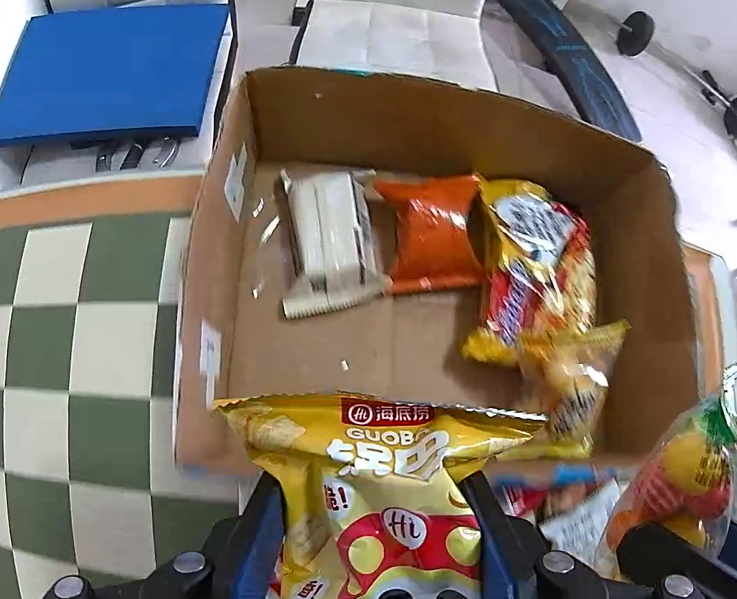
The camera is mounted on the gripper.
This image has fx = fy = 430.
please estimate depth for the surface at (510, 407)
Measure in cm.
29.9
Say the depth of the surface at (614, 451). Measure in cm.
29.0
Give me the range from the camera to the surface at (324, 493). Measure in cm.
9.7
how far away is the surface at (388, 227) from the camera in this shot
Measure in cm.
32.1
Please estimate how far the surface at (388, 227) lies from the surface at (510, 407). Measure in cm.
16.4
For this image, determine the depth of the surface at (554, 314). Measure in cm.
28.2
